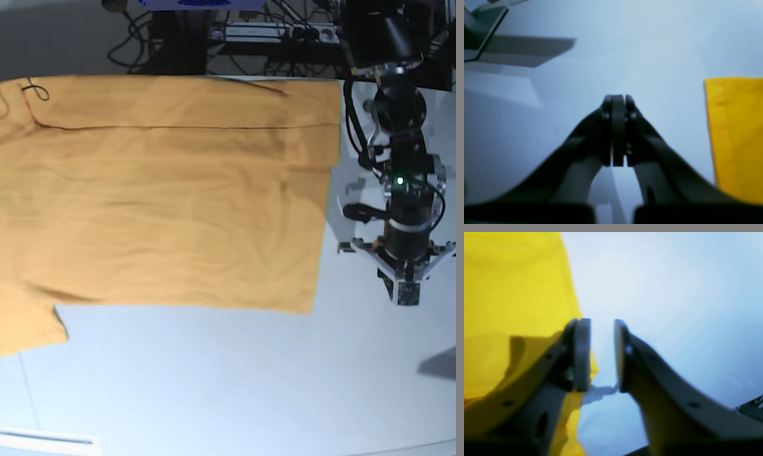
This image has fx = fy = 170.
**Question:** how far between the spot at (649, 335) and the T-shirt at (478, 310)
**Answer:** 19.3 centimetres

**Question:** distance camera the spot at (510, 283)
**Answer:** 14.8 centimetres

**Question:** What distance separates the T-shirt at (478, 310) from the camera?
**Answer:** 14.1 centimetres

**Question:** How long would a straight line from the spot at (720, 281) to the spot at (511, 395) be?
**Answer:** 32.7 centimetres

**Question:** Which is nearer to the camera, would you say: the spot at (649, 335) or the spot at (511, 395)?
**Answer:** the spot at (511, 395)

